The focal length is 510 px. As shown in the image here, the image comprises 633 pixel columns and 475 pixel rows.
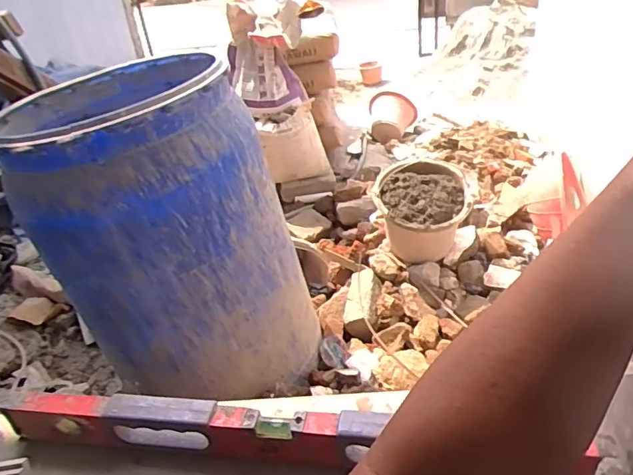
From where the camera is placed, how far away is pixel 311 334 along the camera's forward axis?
116.1 centimetres

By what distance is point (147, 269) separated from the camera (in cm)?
86.2

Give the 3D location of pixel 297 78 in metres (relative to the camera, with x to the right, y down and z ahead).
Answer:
(-0.069, -0.589, 1.885)

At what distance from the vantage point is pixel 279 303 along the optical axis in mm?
1037

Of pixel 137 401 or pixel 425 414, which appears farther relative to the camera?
pixel 137 401

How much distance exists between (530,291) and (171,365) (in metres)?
0.834

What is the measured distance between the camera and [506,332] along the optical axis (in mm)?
245

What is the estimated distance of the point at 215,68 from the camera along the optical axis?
89.3 centimetres

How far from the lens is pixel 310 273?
1613mm

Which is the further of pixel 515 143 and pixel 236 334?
pixel 515 143

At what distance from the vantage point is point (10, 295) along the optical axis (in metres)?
1.588

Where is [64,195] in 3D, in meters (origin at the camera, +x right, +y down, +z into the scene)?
(-0.356, -0.059, 0.728)

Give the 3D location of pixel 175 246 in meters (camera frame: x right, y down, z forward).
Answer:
(-0.235, 0.015, 0.856)

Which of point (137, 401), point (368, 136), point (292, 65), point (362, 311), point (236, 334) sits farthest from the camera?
point (368, 136)

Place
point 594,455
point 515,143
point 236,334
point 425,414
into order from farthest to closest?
point 515,143, point 236,334, point 594,455, point 425,414

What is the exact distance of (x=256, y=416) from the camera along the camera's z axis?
48.1cm

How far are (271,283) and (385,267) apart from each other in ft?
1.585

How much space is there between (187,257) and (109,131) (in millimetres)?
242

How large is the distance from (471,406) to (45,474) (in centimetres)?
45.0

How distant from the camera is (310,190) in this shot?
199.3cm

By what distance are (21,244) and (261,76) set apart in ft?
3.077

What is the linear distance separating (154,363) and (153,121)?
452 millimetres

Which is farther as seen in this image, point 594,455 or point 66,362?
point 66,362
